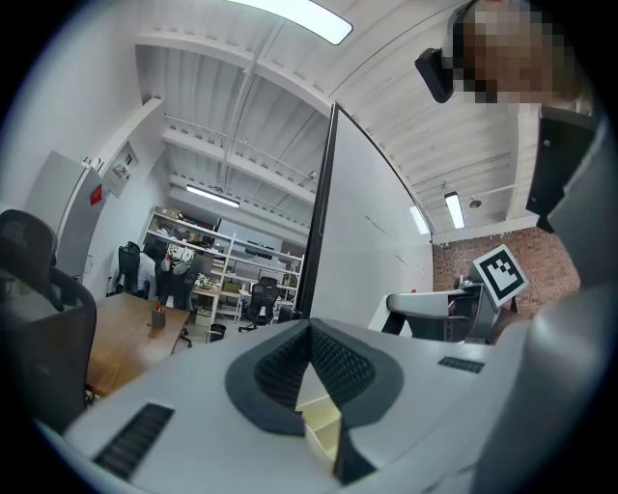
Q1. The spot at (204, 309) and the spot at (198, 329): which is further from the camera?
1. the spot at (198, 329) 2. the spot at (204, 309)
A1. 2

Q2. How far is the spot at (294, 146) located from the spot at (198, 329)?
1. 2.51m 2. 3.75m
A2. 2

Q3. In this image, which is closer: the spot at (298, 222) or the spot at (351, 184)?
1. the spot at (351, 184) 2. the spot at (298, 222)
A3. 1

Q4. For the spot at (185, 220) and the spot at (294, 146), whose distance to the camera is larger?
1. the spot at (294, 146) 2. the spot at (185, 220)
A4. 2

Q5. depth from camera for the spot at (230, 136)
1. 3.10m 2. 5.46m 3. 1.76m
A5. 3

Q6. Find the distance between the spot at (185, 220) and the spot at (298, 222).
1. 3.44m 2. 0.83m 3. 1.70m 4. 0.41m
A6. 1

